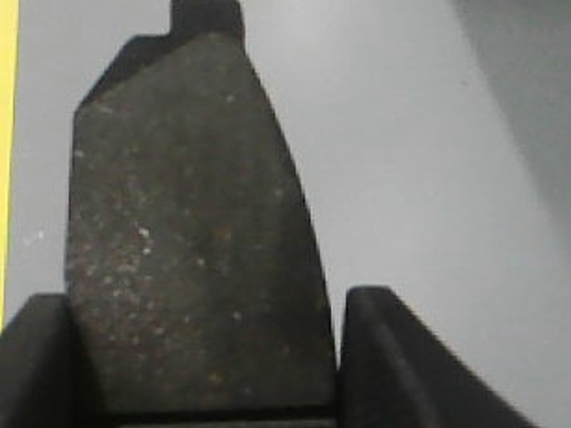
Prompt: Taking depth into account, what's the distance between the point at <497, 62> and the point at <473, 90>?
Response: about 13 cm

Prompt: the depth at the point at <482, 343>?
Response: about 148 cm

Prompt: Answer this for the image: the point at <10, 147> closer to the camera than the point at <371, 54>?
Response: yes

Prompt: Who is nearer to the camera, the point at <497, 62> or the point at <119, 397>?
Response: the point at <119, 397>

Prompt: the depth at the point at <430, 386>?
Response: about 9 cm

